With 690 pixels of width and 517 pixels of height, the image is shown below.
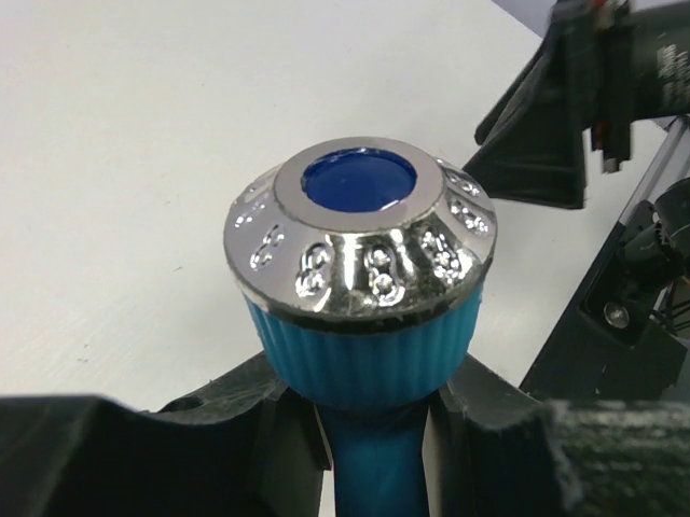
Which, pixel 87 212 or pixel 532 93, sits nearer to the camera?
pixel 532 93

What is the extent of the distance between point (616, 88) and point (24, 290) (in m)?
0.43

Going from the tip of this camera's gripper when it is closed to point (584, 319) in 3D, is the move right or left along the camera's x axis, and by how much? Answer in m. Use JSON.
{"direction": "right", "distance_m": 0.239}

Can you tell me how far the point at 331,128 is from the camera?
50.9 cm

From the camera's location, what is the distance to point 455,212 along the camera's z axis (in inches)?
2.91

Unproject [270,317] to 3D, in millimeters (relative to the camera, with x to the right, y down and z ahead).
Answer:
(-11, 9, 72)

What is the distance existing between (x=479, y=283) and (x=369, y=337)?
19 millimetres

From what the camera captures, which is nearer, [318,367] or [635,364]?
[318,367]

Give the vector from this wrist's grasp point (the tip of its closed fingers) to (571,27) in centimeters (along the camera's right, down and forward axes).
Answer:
(9.1, -12.2, 5.1)

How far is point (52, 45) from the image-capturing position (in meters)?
0.49

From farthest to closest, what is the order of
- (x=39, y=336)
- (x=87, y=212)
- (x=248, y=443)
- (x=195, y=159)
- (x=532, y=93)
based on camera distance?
1. (x=195, y=159)
2. (x=87, y=212)
3. (x=39, y=336)
4. (x=532, y=93)
5. (x=248, y=443)

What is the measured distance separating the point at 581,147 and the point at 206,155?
0.35 metres

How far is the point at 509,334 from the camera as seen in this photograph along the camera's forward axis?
44.1 centimetres

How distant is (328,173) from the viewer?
0.08 m

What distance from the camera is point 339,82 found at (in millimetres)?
540

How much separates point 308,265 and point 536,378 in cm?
41.6

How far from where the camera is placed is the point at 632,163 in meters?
0.57

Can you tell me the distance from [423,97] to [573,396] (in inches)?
14.57

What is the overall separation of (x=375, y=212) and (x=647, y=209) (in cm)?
59.1

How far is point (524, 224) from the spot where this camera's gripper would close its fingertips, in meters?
0.40

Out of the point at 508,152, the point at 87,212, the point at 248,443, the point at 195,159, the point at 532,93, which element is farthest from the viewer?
the point at 195,159

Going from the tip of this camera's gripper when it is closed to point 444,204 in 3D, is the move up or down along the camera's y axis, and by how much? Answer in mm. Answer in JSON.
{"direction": "up", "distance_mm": 27}

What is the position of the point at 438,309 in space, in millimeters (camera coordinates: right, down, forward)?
(14, 8, 68)

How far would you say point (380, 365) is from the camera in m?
0.07

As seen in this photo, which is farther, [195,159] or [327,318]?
[195,159]

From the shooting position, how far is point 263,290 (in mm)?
70

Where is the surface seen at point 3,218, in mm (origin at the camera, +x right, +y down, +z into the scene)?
(-277, -33, 409)
